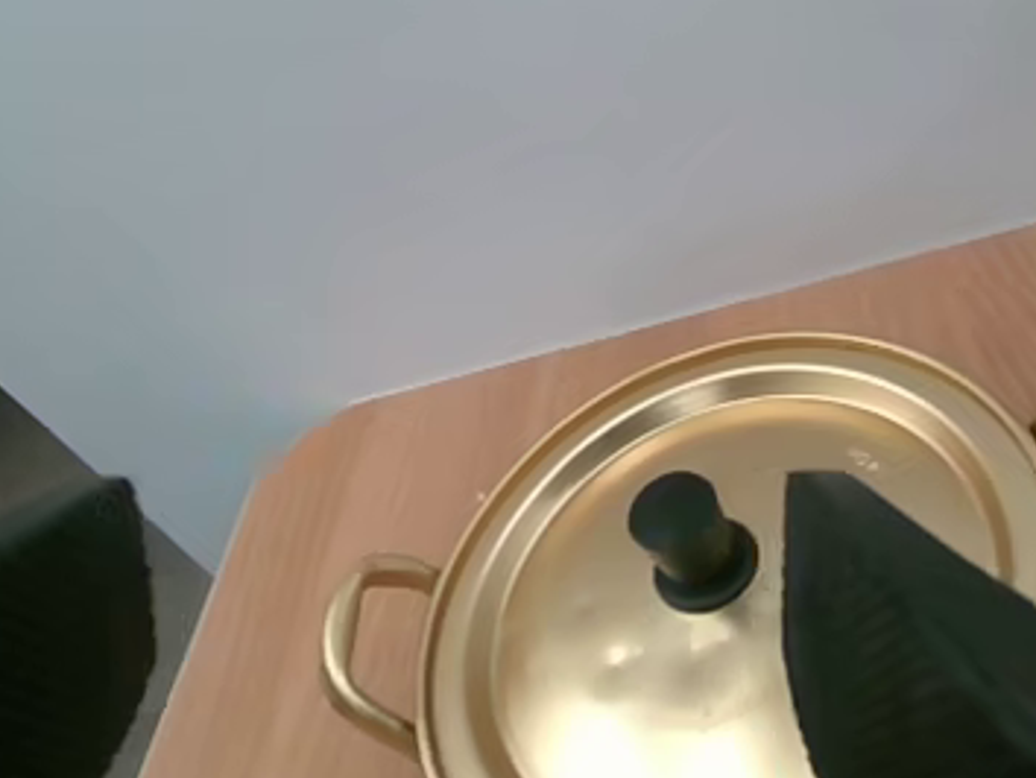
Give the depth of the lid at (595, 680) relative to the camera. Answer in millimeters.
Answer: about 280 mm
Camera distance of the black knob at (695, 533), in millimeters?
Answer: about 267 mm
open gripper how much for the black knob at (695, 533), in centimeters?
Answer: about 2.2 cm
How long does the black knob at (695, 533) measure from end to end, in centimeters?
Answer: about 3.3 cm
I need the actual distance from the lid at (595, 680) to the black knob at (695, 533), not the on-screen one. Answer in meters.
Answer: about 0.047 m
